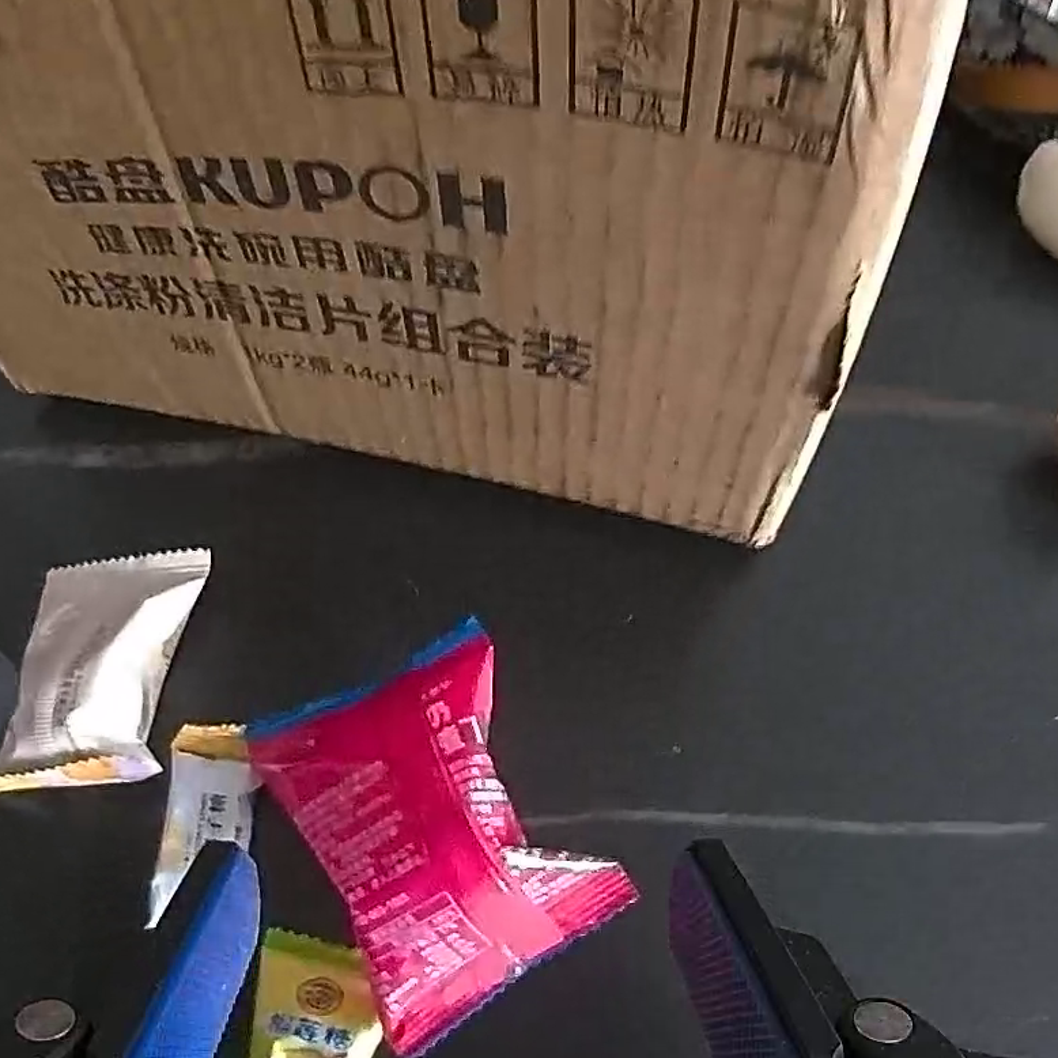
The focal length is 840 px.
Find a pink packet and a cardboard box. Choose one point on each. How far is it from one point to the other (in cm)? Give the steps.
Pink packet: pixel (385, 775), depth ≈ 15.9 cm
Cardboard box: pixel (468, 125), depth ≈ 11.2 cm
Gap across the image ≈ 10.6 cm
Depth gap = 15.9 - 11.2 = 4.7 cm
Total distance = sqrt(gap across the image^2 + depth gap^2) = sqrt(10.6^2 + 4.7^2) = 11.6 cm
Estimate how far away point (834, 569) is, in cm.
19.5
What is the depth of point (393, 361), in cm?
17.2
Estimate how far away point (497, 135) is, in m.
0.11
